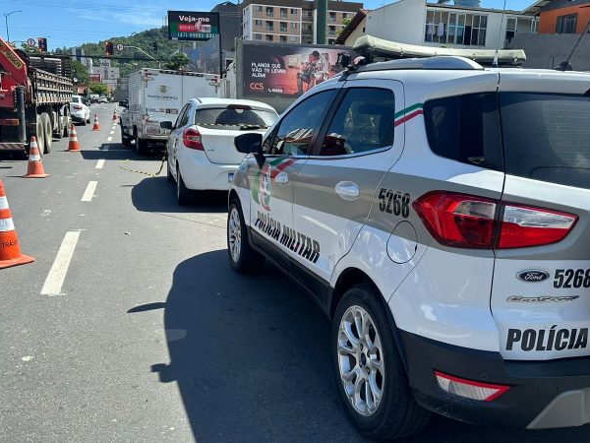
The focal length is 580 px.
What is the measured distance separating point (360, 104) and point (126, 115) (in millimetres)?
16905

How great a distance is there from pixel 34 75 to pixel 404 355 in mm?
14755

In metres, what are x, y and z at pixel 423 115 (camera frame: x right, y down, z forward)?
(0.61, -0.50, 2.74)

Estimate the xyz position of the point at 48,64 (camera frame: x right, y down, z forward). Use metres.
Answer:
(-8.25, -5.26, 19.54)

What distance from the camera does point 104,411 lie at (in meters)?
3.22

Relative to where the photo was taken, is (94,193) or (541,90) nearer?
(541,90)

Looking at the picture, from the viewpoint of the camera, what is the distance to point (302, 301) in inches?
199

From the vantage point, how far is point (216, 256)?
6442mm

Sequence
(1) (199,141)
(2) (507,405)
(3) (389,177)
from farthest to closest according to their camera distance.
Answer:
(1) (199,141)
(3) (389,177)
(2) (507,405)

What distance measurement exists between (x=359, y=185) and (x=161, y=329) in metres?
2.14

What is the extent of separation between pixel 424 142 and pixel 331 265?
100 centimetres

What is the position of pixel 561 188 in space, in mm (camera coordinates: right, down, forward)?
(1054, -130, 2265)

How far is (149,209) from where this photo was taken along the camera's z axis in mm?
8985

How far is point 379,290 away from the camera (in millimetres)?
2806

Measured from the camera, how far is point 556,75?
2.54 m

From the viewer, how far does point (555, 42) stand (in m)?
32.4

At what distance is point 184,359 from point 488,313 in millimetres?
2256

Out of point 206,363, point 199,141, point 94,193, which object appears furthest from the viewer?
point 94,193

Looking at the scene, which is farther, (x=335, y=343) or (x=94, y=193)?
(x=94, y=193)

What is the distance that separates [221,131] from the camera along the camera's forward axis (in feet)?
28.3

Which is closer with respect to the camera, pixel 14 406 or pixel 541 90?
pixel 541 90

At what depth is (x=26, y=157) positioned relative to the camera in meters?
15.4

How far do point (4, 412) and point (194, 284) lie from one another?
241 cm
